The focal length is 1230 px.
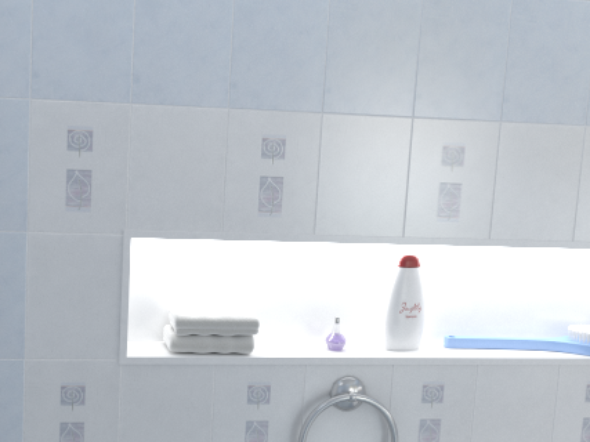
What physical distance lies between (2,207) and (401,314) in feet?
3.79

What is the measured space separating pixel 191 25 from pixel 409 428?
1264mm

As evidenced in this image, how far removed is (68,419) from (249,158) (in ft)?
2.74

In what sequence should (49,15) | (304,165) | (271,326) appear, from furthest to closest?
(271,326) > (304,165) > (49,15)

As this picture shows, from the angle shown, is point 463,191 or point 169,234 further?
point 463,191

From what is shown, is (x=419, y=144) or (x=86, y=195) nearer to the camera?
(x=86, y=195)

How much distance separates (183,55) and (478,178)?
882 mm

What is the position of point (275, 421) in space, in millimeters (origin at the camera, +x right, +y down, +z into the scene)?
(-53, 551, 3335)

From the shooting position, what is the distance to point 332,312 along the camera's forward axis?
3547 mm

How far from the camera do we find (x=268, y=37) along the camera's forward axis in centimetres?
321

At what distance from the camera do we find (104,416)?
126 inches

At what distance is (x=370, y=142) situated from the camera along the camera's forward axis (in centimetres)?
331

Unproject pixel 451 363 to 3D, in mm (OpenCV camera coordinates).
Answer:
(437, 402, 3449)

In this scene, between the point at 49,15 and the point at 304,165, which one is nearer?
the point at 49,15

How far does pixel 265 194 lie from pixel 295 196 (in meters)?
0.08

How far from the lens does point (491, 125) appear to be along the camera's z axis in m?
3.40

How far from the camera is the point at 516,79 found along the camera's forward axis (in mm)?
3405

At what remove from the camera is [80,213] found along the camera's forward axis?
3.13m

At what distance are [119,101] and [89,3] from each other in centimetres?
25

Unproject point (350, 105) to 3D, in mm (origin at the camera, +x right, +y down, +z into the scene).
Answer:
(144, -302, 3288)

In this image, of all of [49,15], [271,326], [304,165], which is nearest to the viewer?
[49,15]

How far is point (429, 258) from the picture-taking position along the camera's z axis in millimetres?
3606

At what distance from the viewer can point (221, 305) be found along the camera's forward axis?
3.45 metres
